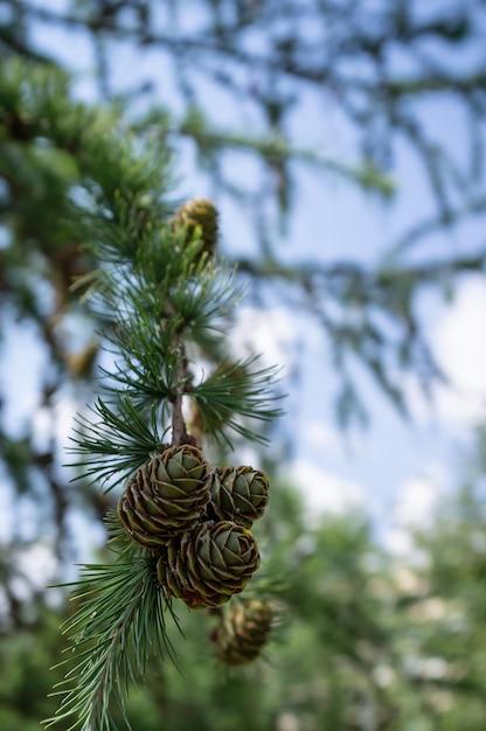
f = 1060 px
how wide would u say the pine cone @ (165,496) is
2.1 cm.
What is the maximum extent of the pine cone @ (165,496)?
A) 4.9 cm B) 2.9 cm
B)
